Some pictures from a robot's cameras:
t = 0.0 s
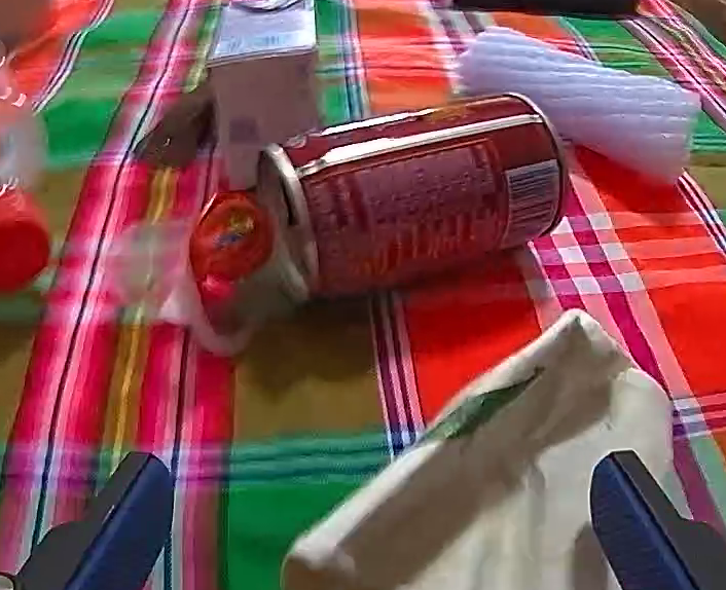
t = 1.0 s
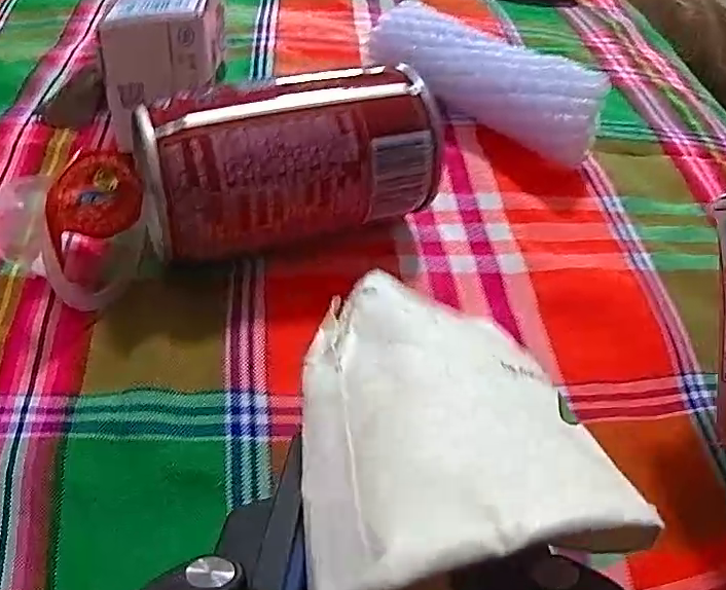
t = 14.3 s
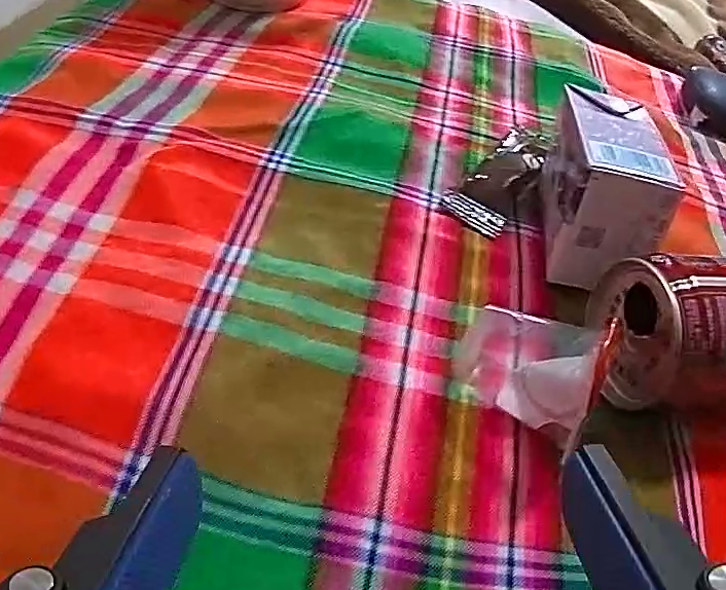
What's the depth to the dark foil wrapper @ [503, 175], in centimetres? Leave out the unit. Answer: 25.1
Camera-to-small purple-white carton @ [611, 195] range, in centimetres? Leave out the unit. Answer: 19.4
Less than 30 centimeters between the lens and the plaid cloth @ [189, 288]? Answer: yep
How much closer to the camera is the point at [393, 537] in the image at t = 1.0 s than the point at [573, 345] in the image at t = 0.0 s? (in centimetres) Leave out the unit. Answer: 5.3
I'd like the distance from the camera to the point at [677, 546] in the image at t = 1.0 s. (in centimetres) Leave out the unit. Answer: 14.2
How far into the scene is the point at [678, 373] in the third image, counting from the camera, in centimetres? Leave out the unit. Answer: 16.7
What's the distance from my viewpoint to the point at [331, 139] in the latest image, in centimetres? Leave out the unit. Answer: 26.3
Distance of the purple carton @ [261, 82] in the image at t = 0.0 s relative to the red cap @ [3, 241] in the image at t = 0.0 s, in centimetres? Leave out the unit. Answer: 9.8
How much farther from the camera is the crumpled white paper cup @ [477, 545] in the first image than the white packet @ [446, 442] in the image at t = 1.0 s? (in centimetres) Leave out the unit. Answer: 2.4
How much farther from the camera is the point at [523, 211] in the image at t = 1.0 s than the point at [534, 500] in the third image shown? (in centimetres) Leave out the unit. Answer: 5.7
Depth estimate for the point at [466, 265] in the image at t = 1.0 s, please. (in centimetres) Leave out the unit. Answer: 20.3
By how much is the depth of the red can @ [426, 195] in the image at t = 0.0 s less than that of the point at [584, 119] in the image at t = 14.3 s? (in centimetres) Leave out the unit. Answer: 4.6
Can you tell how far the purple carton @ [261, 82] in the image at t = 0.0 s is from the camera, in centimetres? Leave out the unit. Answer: 19.8
